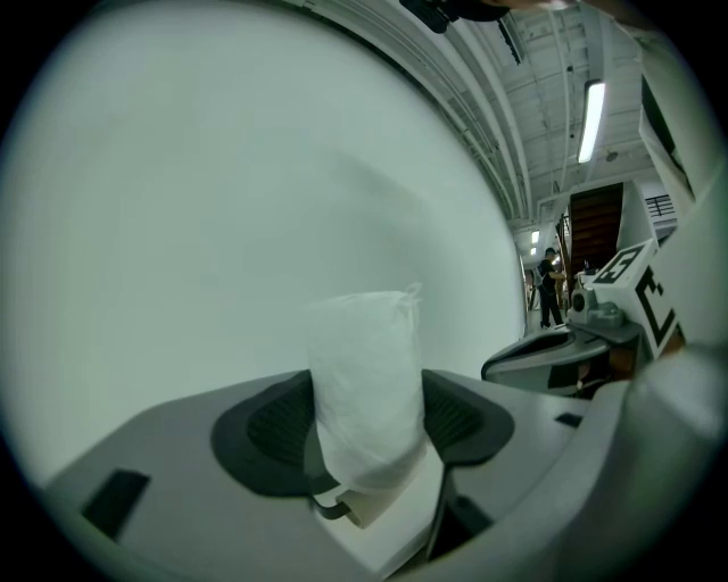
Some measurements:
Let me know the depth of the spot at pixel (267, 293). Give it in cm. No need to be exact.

Roughly 16 centimetres from the viewpoint.

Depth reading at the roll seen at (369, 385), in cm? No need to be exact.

Close to 7 centimetres.

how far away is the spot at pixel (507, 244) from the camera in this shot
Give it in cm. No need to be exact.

183 centimetres or so.

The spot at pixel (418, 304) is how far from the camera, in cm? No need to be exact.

30 centimetres, roughly.

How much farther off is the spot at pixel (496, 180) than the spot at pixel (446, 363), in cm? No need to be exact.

Just about 117 centimetres.

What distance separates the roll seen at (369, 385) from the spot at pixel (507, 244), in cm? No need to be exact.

Around 263 centimetres.

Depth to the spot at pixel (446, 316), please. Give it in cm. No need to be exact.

Around 38 centimetres.

